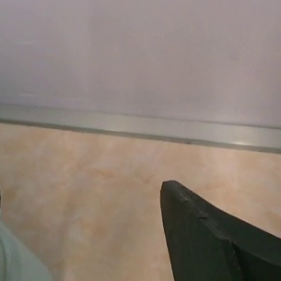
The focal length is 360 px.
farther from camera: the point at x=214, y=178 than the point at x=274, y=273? yes
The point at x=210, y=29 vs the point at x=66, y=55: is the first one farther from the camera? no
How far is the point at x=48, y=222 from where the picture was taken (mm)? 333 mm from the camera.
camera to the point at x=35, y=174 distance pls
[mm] Roughly 357 mm.
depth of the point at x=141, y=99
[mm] Looks like 374 mm.
